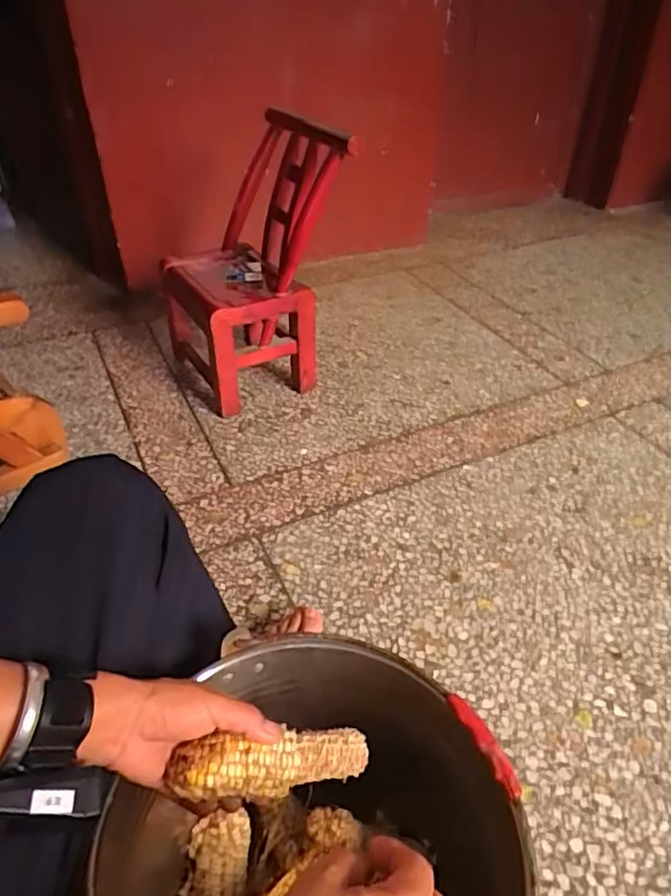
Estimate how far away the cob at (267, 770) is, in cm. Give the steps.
Edges: (165, 771), (368, 760)
Actual size ≈ 15.6 cm
Size in the image = √((368 − 165)² + (771 − 760)²) = 203 px
Focal length ≈ 620 px
Depth = focal length × actual size ÷ size in the image = 620 × 15.6 ÷ 203 = 47.6 cm
